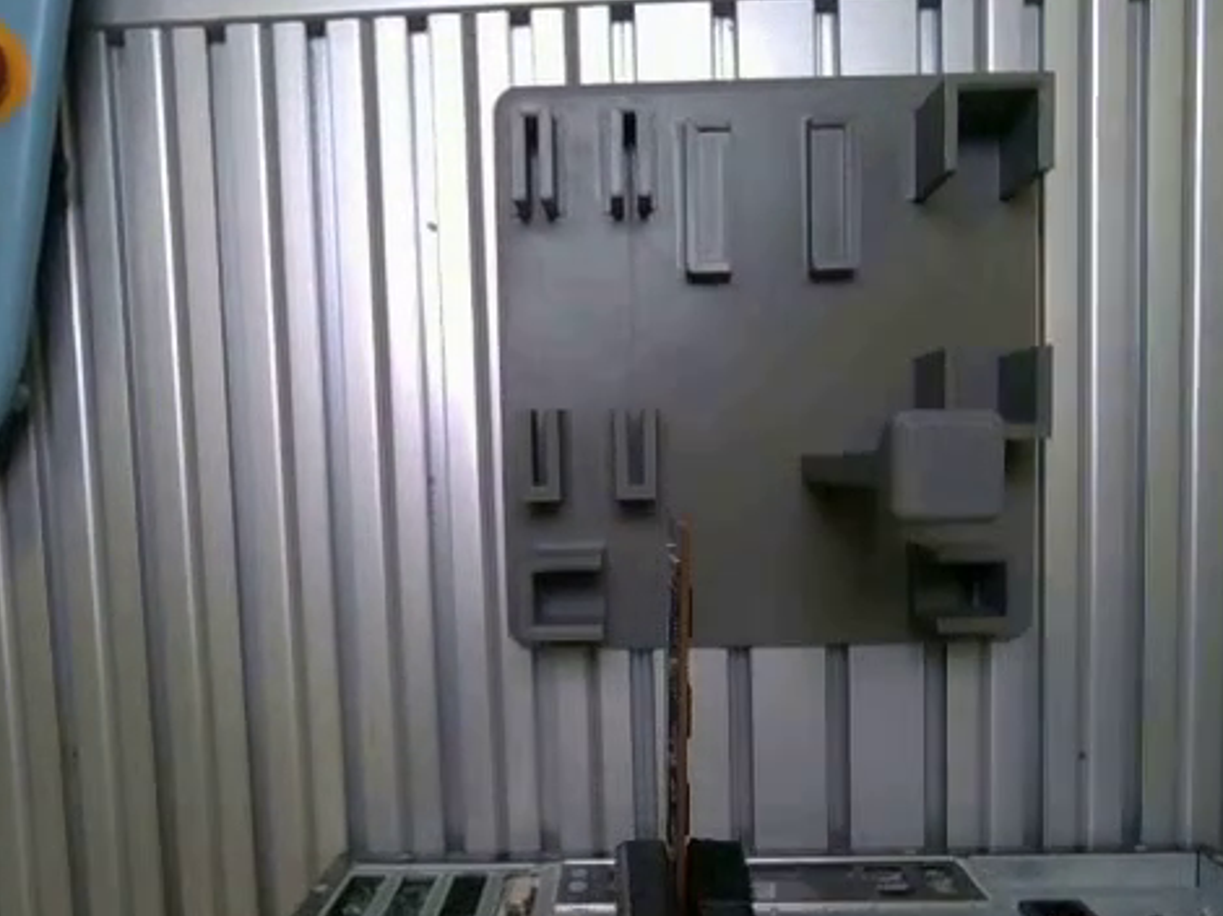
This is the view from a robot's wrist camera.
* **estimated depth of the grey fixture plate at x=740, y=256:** 39.2 cm
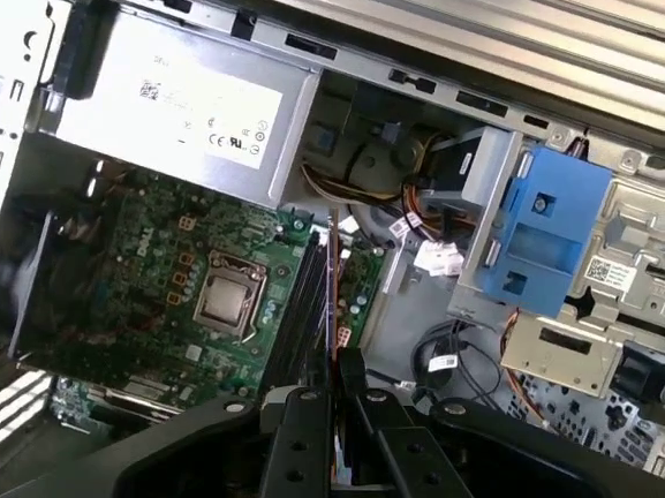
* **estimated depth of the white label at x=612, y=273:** 24.2 cm
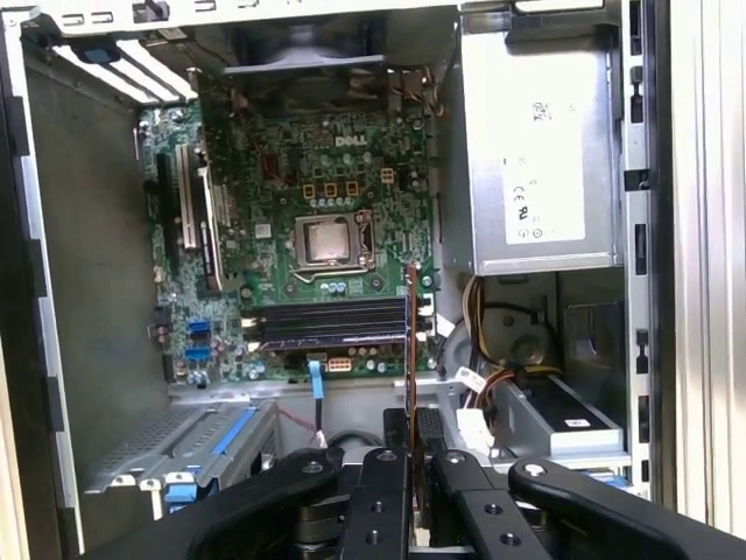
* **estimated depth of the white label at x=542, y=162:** 24.7 cm
